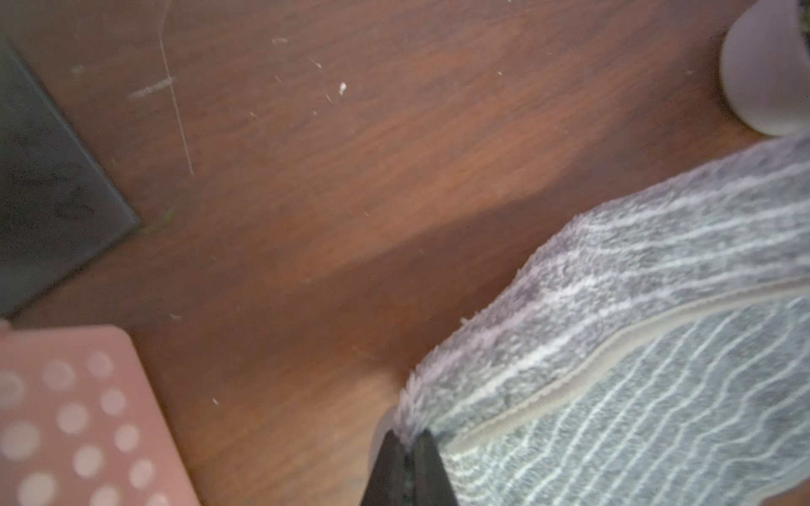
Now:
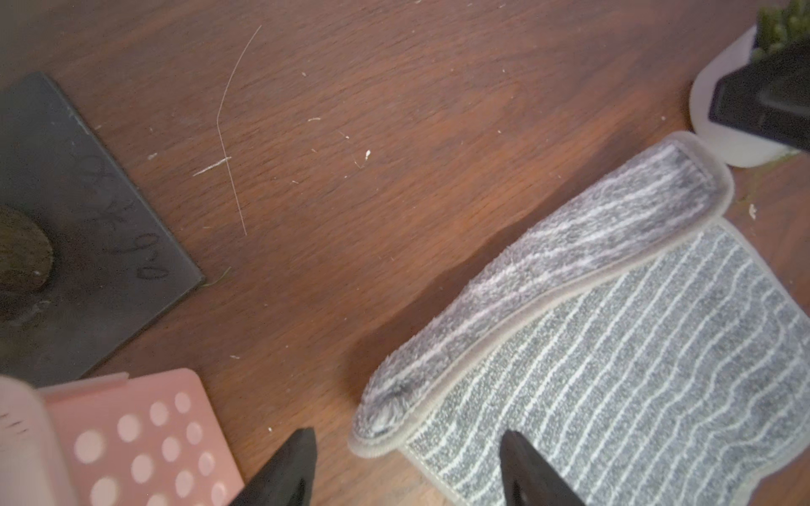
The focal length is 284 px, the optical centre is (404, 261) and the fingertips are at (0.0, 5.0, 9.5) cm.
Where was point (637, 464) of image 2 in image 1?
[632, 471]
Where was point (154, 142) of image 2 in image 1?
[80, 53]
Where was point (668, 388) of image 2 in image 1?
[675, 392]
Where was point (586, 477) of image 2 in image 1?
[576, 481]
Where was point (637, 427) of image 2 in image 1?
[637, 432]
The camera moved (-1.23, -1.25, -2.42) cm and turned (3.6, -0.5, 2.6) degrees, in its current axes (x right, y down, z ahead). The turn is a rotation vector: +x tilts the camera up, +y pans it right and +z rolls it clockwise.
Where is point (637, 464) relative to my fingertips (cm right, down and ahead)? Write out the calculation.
In image 1: (632, 471)
Lens distortion: small, but non-square pixels can throw off triangulation
Estimated depth ≈ 17.6 cm
Right of the camera ≈ 14.6 cm
Down from the camera ≈ 11.8 cm
From the fingertips = (right, down, depth) − fingertips = (14.6, 11.8, 17.6) − (0.0, 5.0, 9.5) = (14.6, 6.8, 8.1) cm
Would closing now pinch that exact spot? no
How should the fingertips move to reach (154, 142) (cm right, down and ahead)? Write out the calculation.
In image 1: (80, 53)
Lens distortion: small
Without the rotation = (80, 53) rotated by (-3.6, 0.5, -2.6) degrees = (90, 95)
Parallax in x = 90 − 154 = -64 px
Pixels from centre = 90 − 404 = -314 px
Depth = (focal length × move right − pixels from centre × move ahead) / parallax = (284 × (-1.23) − (-314) × (-2.42)) / (-64) = (-349.32 − 759.88) / (-64) = -1109.2 / (-64) = 17.3 cm
Right of the camera ≈ -15.3 cm
Down from the camera ≈ -6.8 cm
From the fingertips = (right, down, depth) − fingertips = (-15.3, -6.8, 17.3) − (0.0, 5.0, 9.5) = (-15.3, -11.8, 7.8) cm
Would closing now pinch that exact spot? no
